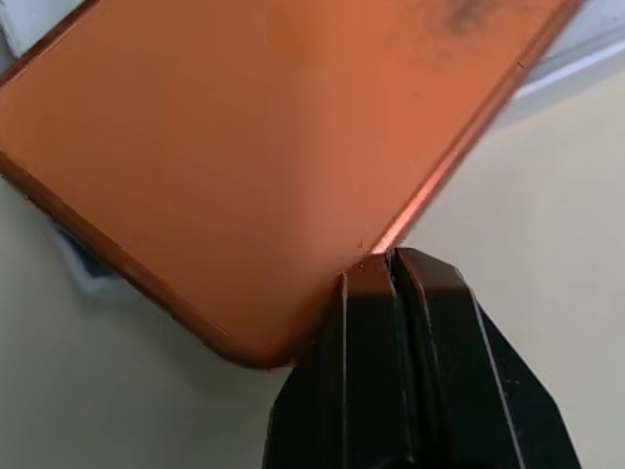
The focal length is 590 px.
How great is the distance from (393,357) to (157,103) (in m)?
0.061

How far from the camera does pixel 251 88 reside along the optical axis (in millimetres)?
101

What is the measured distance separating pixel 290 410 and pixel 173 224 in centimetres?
4.2

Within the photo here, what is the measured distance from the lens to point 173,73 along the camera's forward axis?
101 millimetres

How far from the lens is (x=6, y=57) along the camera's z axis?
0.137 meters

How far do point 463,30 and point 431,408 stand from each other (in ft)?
0.241

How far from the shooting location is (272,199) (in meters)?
0.096

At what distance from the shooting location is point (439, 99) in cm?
10.2

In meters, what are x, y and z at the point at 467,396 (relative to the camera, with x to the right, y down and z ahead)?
(0.016, 0.017, 0.060)

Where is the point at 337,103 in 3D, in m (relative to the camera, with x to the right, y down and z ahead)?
(0.005, -0.023, 0.101)

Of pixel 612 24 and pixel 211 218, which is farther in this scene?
pixel 612 24

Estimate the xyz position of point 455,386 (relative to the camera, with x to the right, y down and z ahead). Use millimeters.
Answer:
(15, 16, 61)

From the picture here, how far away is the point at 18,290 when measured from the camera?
0.431ft

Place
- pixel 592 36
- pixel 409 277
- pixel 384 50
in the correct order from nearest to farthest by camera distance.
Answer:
pixel 409 277 → pixel 384 50 → pixel 592 36

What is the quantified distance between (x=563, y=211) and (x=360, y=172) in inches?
2.30

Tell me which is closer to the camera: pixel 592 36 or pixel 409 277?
pixel 409 277

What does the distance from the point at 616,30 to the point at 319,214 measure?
0.100 metres

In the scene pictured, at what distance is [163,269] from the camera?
0.093 m

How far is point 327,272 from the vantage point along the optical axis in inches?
3.72

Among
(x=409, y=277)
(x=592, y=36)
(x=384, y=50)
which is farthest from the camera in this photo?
(x=592, y=36)

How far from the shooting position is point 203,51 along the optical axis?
4.04 inches
